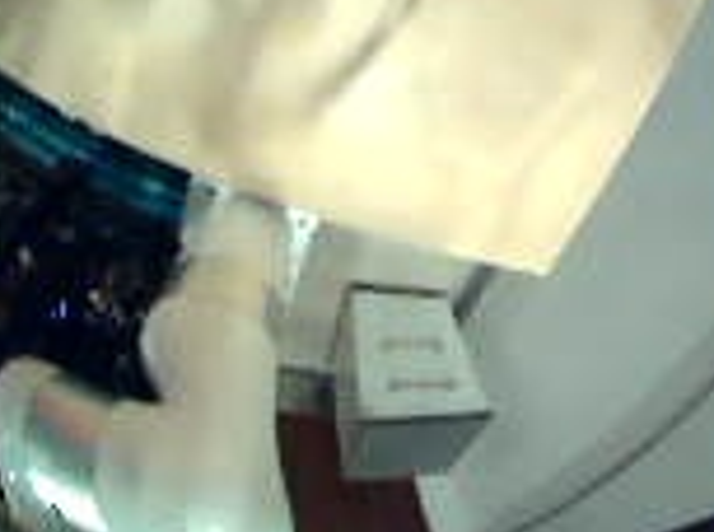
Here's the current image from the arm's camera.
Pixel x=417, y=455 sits 114 centimetres from the camera.
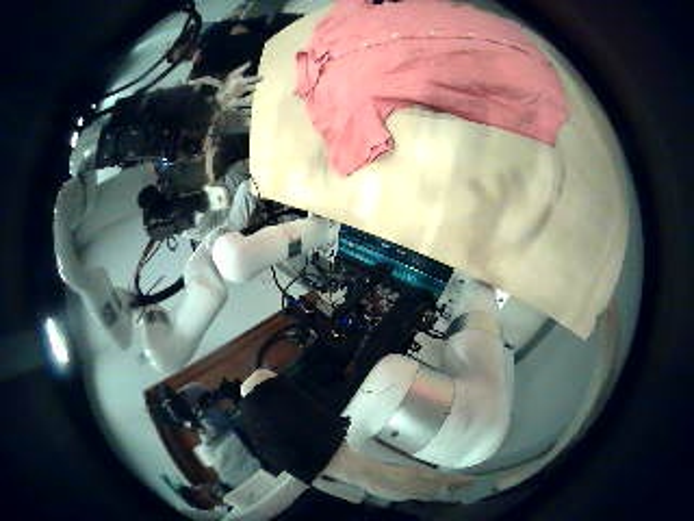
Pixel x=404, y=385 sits 12 centimetres from the camera.
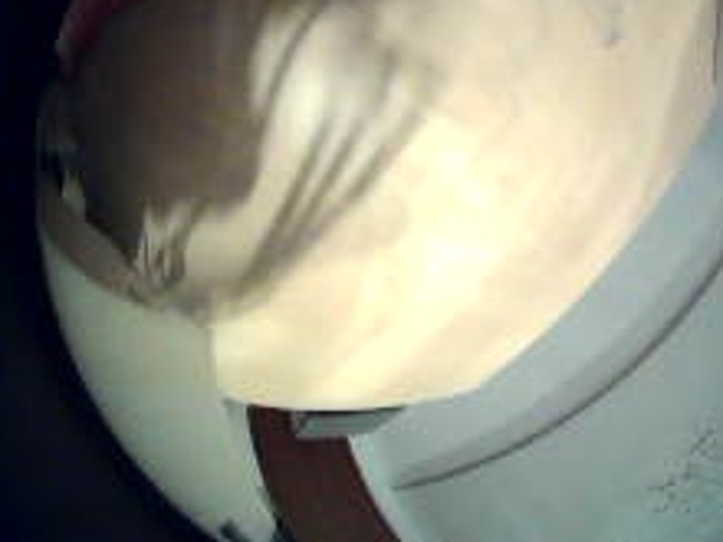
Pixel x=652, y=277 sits 36 centimetres from the camera.
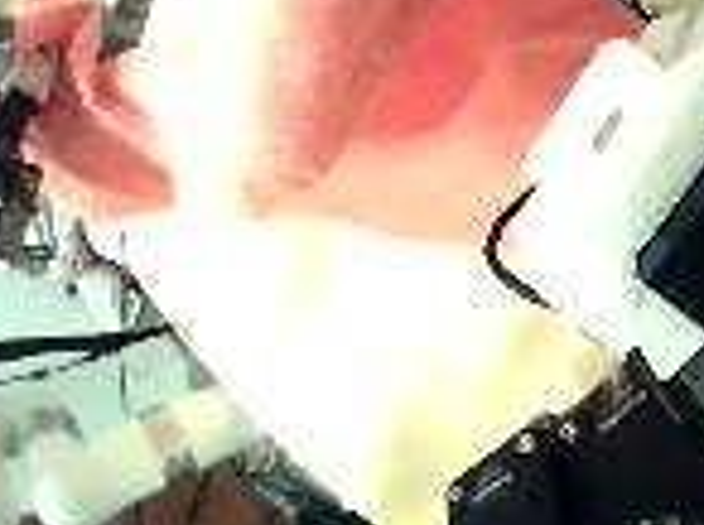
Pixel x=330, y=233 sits 30 centimetres from the camera.
